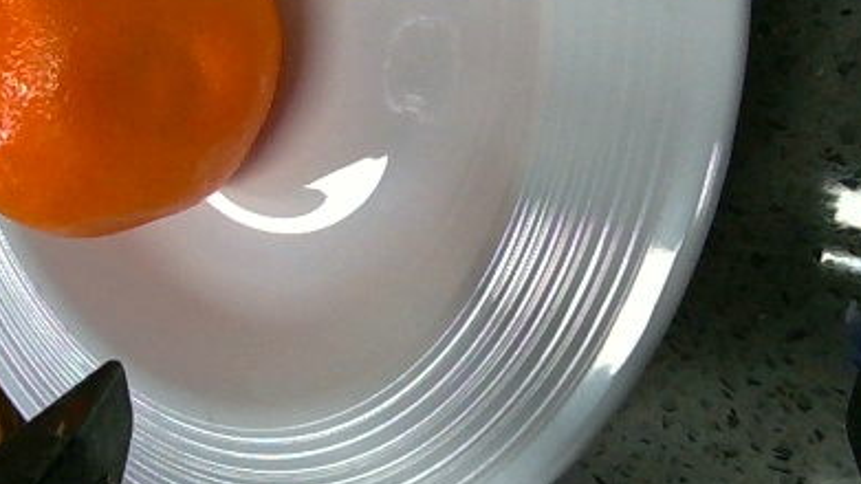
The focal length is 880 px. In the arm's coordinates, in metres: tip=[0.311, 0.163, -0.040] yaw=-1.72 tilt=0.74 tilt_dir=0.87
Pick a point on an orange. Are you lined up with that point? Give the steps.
Orange: at (97, 29)
Going straight down, the gripper lands at: (593, 319)
Error right in the image ≈ -0.080 m
Error up in the image ≈ 0.041 m
Image right, in the arm's axes = (cos(yaw), sin(yaw)) = (cos(-1.72), sin(-1.72)) = (-0.149, -0.989)
Image up, in the arm's axes = (-sin(yaw), cos(yaw)) = (0.989, -0.149)
Move = error right × image right + error up × image up = -0.080 × (-0.149, -0.989) + 0.041 × (0.989, -0.149) = (0.052, 0.073) m
New position = tip + move = (0.311, 0.163) + (0.052, 0.073) = (0.363, 0.236) m
Distance to move = √(0.052² + 0.073²) = 0.090 m
Lined up (within 0.02 m)? 0.090 ≥ 0.02, so no
